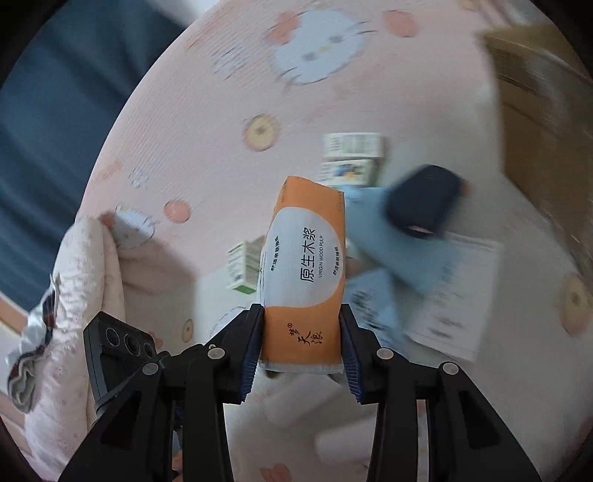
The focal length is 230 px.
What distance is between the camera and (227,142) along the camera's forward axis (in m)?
0.39

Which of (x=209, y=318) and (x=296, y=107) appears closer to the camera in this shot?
(x=296, y=107)

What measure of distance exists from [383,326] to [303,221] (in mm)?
144

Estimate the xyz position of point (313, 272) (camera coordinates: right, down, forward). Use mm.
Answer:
(9, 12, 117)

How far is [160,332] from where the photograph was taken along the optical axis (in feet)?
1.74

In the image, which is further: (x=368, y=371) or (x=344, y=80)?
(x=344, y=80)

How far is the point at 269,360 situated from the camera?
0.10 m

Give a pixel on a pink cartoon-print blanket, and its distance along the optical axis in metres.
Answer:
(208, 122), 0.358 metres

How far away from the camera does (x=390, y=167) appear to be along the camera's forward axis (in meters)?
0.33

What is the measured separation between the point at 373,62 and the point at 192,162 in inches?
15.36

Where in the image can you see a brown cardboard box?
(537, 85)

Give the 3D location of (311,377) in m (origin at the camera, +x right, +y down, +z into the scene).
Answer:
(0.019, 0.164, 0.259)

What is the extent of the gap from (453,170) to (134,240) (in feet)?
2.44

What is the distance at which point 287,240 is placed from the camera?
0.397 ft

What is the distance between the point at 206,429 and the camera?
4.3 cm

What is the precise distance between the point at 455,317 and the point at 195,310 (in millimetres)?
543

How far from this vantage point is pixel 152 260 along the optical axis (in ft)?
1.86

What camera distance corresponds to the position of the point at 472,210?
21.6 centimetres
